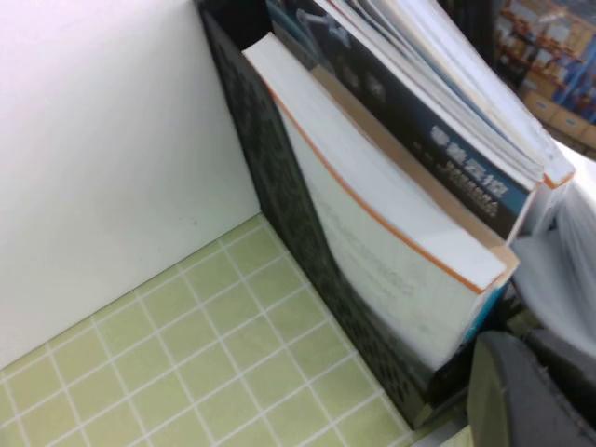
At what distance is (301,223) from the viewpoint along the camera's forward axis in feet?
1.453

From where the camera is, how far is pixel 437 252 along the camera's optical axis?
0.264m

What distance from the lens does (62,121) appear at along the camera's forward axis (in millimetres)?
360

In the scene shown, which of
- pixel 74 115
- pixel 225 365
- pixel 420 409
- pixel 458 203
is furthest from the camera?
pixel 225 365

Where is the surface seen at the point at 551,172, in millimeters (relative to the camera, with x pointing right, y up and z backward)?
(107, 24, -243)

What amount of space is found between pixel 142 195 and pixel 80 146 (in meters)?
0.089

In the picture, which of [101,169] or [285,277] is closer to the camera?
[101,169]

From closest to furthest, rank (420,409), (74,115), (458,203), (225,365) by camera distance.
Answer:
(458,203)
(74,115)
(420,409)
(225,365)

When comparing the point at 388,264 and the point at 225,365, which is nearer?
the point at 388,264

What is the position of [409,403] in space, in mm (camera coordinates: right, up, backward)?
(87, -138, -452)

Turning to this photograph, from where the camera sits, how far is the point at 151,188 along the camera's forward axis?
466 millimetres

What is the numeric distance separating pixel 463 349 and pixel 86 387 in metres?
0.364

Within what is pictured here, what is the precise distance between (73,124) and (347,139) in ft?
0.617

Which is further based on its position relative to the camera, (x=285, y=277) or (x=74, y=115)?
(x=285, y=277)

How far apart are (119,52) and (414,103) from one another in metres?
0.180

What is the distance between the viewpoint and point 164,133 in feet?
1.374

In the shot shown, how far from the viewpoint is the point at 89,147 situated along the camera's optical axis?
15.36 inches

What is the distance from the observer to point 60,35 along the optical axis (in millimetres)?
310

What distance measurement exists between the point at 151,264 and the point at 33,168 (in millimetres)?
202

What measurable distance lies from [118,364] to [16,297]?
0.121 meters

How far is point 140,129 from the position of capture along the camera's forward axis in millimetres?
402

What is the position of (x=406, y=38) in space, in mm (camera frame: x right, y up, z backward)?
(52, 92, -276)

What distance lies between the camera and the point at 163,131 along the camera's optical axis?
1.366 feet
